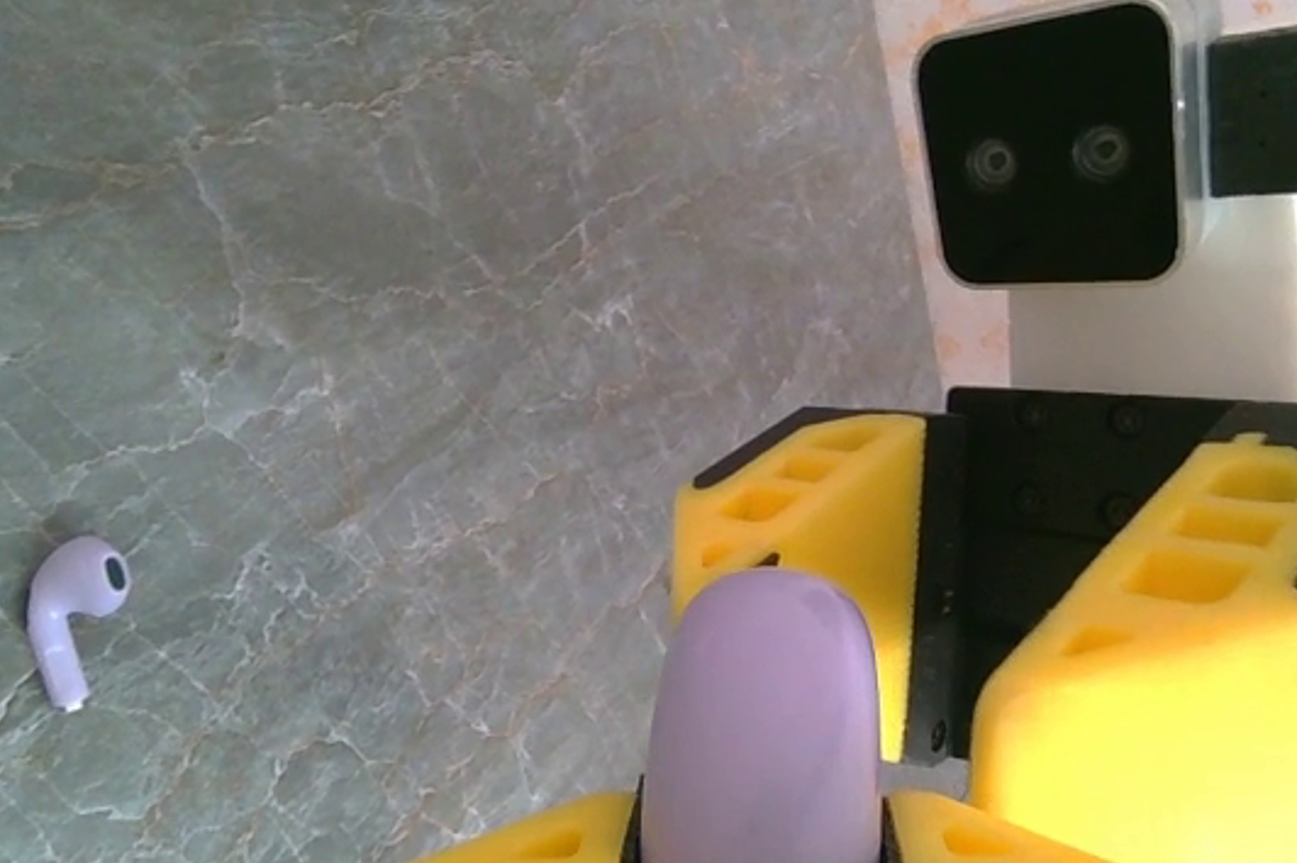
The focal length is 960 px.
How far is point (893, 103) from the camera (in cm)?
68.2
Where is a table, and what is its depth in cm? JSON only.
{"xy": [396, 215], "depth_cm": 26.6}
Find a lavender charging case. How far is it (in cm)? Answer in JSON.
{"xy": [754, 776], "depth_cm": 7.4}
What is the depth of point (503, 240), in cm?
30.2
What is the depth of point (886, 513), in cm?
14.6
